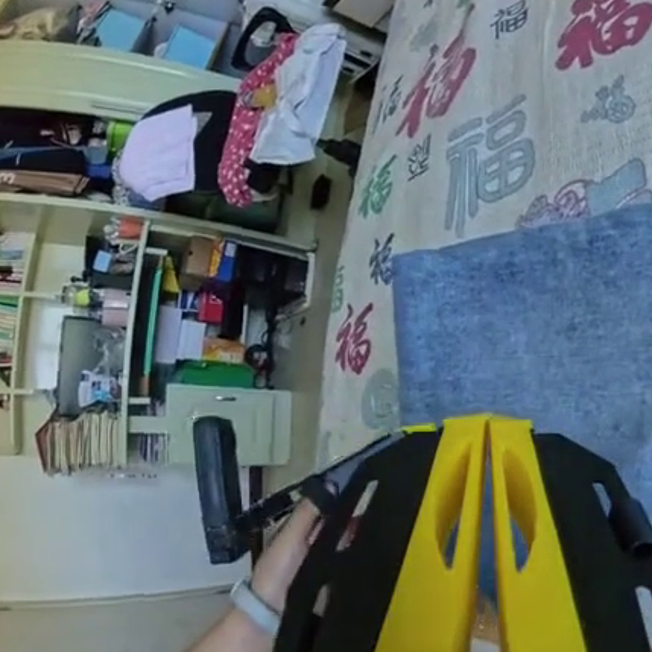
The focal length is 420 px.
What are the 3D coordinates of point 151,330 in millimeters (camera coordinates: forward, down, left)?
(2150, -8, 874)

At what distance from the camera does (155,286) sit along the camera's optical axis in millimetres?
2192

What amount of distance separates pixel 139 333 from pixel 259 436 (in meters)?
0.815

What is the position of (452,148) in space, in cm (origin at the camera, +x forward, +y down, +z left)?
(53.1, -23.7, -14.6)

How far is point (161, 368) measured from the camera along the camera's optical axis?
7.636 ft

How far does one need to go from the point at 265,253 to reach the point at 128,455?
1.233 metres

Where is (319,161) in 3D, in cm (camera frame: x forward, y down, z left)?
(240.9, -90.9, 7.7)

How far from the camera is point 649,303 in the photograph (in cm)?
23.5

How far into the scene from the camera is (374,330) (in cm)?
63.8

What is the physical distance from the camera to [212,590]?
2.601 meters

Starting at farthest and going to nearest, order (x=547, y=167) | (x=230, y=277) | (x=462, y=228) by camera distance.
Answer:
(x=230, y=277)
(x=462, y=228)
(x=547, y=167)

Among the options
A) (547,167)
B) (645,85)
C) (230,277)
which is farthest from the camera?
(230,277)

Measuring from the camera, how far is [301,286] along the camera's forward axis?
2.343 m

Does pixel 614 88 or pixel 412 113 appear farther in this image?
pixel 412 113

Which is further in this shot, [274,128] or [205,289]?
[205,289]

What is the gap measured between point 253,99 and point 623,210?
148.2cm

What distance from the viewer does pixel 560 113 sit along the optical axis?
371 millimetres

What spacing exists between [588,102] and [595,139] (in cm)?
4.8

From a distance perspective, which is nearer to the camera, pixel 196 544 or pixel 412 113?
pixel 412 113

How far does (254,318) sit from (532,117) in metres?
2.461

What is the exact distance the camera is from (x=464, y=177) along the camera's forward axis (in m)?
0.497

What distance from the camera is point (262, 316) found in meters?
2.790

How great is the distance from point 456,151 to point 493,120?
6.3 cm
